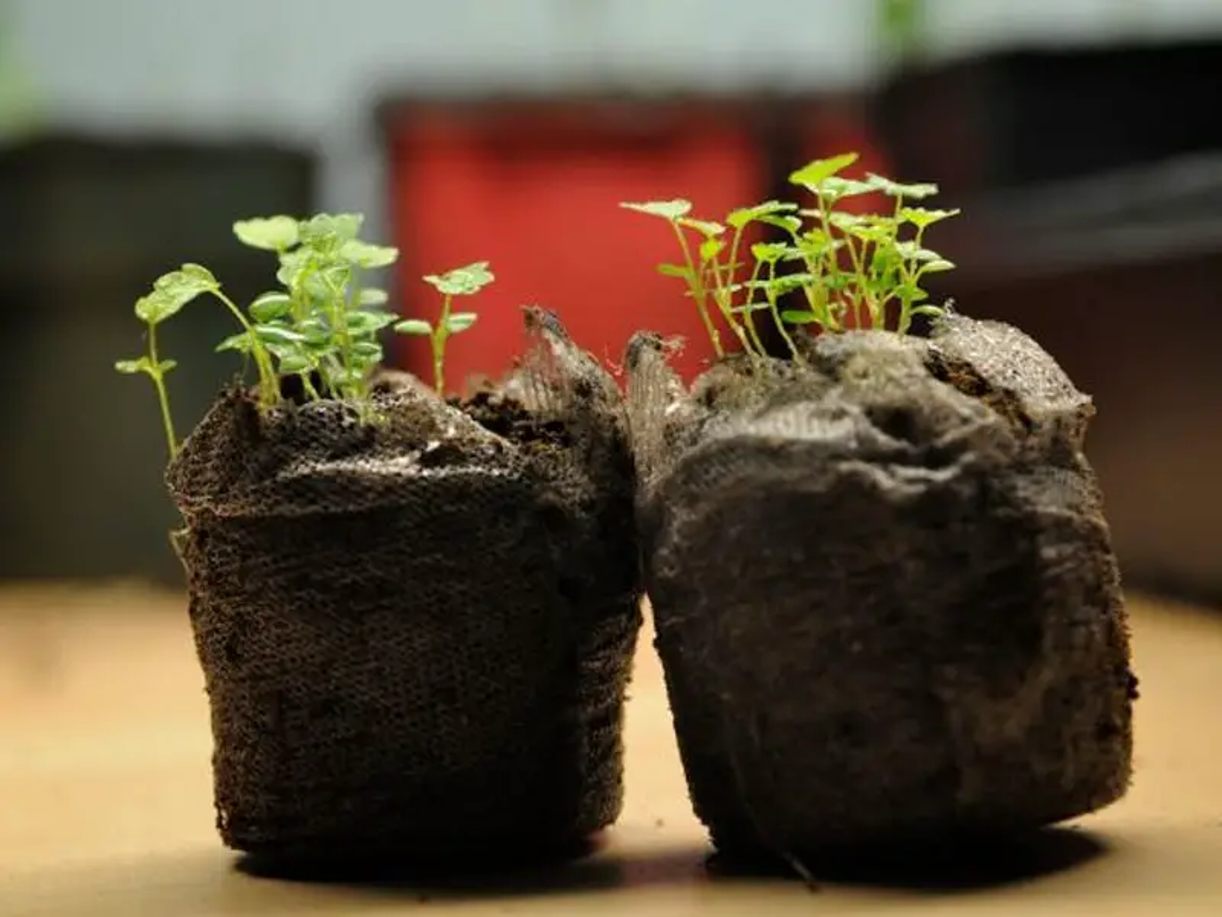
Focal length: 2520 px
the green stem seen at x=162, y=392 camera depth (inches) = 9.4
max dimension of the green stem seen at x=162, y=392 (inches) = 0.5
